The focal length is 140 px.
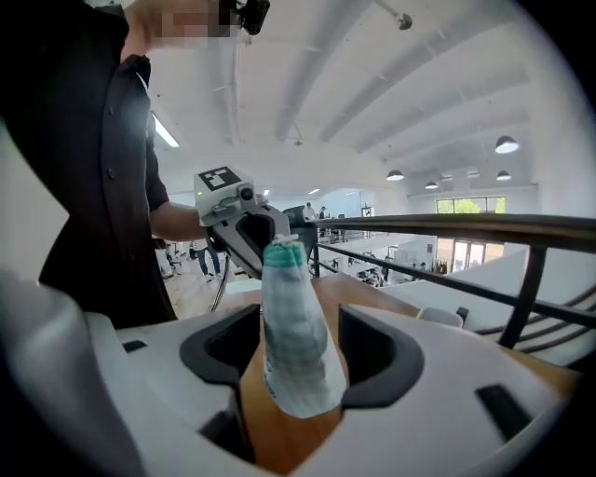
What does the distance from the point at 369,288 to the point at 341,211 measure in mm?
5576

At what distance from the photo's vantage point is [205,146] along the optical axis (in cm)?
327.7

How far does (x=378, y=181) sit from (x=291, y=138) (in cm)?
387.5

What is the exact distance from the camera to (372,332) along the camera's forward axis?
6.5 cm

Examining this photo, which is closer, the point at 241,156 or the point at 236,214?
the point at 236,214

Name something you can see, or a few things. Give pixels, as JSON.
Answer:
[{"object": "pouch", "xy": [291, 339]}]

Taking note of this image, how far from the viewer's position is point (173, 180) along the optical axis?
3.471 meters

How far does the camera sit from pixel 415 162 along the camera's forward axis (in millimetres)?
4401

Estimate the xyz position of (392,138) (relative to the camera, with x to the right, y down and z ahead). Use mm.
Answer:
(3053, -3101, 3458)

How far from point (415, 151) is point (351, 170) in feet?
8.524

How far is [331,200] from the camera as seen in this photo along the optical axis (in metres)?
5.751

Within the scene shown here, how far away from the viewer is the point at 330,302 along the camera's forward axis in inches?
18.37

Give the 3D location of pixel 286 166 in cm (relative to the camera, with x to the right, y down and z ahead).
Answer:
(-36.8, -225.9, 434.0)

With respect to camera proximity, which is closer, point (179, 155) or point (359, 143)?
point (179, 155)

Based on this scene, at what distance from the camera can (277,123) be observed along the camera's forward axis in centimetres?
311.6

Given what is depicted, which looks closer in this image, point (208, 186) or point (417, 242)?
point (208, 186)

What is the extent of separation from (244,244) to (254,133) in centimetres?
447.6

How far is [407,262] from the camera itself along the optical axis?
579.7 cm
